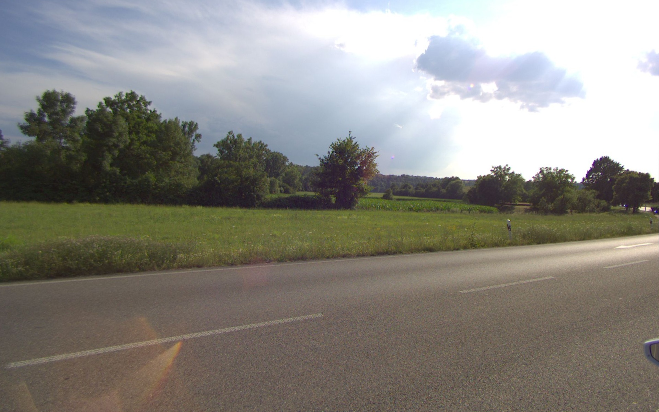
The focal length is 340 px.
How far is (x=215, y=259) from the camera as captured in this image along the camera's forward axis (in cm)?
823

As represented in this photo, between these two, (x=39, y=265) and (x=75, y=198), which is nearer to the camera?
(x=39, y=265)

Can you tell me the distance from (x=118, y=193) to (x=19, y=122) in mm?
13308

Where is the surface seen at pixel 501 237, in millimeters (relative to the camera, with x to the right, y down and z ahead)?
(7271, 1184, 14498)

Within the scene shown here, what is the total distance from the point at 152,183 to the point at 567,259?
37.0 m

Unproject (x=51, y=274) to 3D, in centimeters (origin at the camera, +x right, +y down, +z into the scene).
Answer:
(-526, 120, 634)

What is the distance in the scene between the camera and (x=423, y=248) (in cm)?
1149

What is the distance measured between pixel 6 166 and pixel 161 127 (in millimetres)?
14619

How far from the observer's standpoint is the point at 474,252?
1089cm

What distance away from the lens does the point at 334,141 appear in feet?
138

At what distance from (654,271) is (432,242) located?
5650 millimetres

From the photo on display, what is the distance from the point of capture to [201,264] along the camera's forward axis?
7.79m

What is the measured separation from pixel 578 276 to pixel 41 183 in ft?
138

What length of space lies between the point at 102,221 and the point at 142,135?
37948 mm

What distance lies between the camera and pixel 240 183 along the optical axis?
3873 cm

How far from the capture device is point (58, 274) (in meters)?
6.43

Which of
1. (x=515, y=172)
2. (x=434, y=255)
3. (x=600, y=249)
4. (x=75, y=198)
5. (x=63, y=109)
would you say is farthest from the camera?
(x=515, y=172)

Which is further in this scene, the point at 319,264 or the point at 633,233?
the point at 633,233

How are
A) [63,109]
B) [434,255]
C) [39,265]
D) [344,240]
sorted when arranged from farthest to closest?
[63,109], [344,240], [434,255], [39,265]

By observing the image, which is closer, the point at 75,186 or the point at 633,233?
the point at 633,233

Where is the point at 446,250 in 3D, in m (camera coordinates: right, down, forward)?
(3.74, 1.33, 11.06)

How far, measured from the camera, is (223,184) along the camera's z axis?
37980 millimetres

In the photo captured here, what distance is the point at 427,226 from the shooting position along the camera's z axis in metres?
17.9
